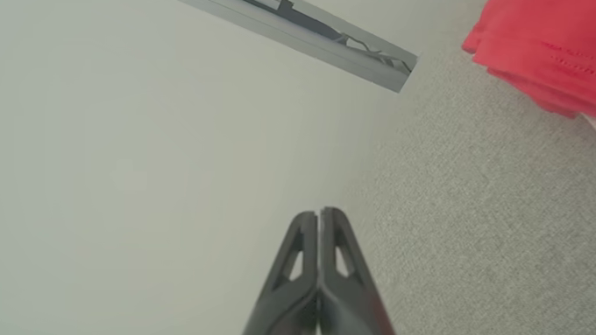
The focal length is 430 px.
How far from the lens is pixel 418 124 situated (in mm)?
363

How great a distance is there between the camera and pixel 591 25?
6.32 inches

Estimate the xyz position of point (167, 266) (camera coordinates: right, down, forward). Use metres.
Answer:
(-0.278, 0.212, 0.927)

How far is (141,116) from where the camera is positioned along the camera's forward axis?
0.764 metres

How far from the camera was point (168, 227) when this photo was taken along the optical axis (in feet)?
2.882

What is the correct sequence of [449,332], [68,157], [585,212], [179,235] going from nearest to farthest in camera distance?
[585,212] → [449,332] → [68,157] → [179,235]

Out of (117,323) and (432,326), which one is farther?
(117,323)

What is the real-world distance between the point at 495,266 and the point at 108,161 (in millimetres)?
737

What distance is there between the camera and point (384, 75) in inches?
29.45

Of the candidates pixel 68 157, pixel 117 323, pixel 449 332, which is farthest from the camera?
pixel 117 323

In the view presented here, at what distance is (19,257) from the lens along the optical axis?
89.7 cm

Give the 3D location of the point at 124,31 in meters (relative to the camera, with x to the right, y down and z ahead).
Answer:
(-0.270, -0.213, 0.693)

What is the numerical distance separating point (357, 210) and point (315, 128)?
380 millimetres

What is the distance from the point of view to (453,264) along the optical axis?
0.252 meters

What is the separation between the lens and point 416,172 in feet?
1.095

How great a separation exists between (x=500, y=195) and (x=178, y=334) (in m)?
0.972

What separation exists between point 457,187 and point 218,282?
2.538 ft

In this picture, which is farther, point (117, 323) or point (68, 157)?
point (117, 323)

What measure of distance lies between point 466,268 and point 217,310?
2.795 feet

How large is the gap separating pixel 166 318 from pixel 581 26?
1.023m

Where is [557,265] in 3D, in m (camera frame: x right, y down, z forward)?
(0.118, 0.044, 0.189)

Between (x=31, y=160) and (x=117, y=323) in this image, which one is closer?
(x=31, y=160)

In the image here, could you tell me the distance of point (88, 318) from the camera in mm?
990
